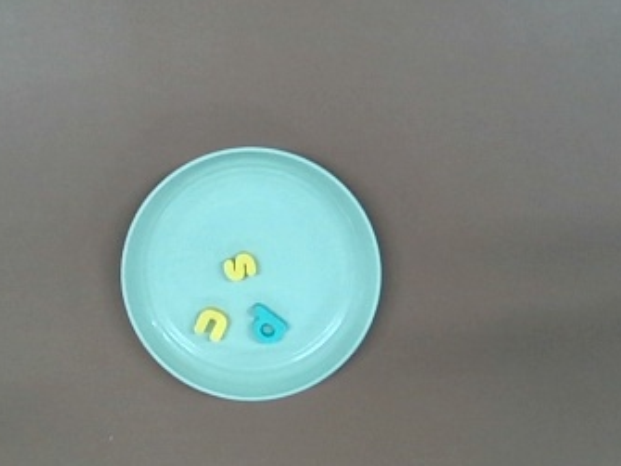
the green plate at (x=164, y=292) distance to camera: 55.9cm
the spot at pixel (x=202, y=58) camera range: 54.0cm
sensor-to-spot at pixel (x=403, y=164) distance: 56.1cm
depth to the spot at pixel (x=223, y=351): 57.1cm
